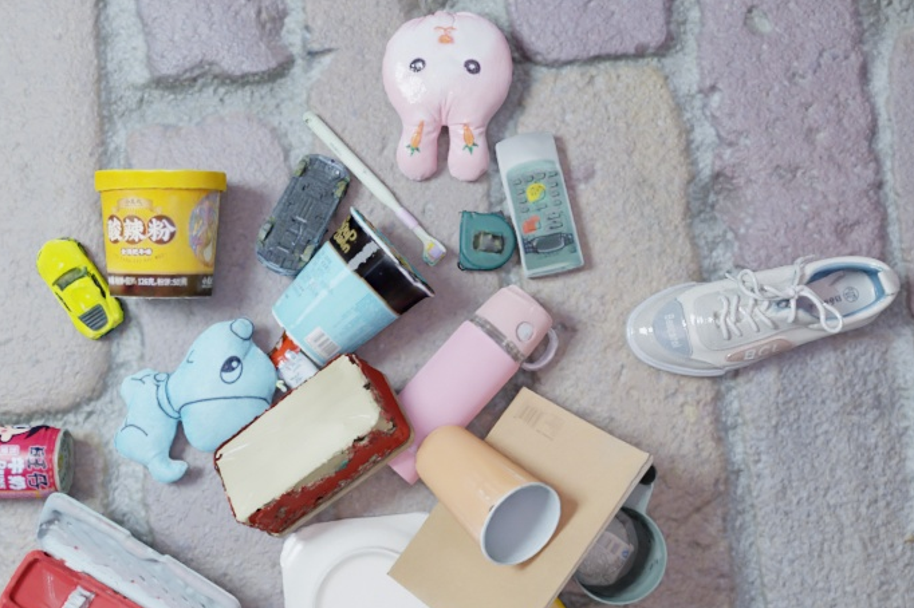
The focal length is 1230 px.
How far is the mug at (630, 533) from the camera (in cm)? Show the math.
Edges: (656, 468), (574, 584)
Real span ≈ 12.4 cm
Span in pixels = sqrt((656 - 574)^2 + (584 - 468)^2) = 142 px
Distance from the camera = focal length * real span / span in pixels = 1230 * 12.4 / 142 = 107.4 cm
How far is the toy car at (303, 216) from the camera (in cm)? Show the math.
Edges: (335, 158), (270, 270)
Real span ≈ 12.1 cm
Span in pixels = sqrt((335 - 270)^2 + (270 - 158)^2) = 129 px
Distance from the camera = focal length * real span / span in pixels = 1230 * 12.1 / 129 = 115.4 cm
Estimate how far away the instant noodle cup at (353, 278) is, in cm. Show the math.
Edges: (292, 343), (394, 249)
Real span ≈ 12.6 cm
Span in pixels = sqrt((394 - 292)^2 + (343 - 249)^2) = 139 px
Distance from the camera = focal length * real span / span in pixels = 1230 * 12.6 / 139 = 111.5 cm
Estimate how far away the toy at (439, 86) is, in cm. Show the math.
Edges: (462, 11), (462, 181)
Real span ≈ 15.9 cm
Span in pixels = 181 - 11 = 170 px
Distance from the camera = focal length * real span / span in pixels = 1230 * 15.9 / 170 = 115.0 cm
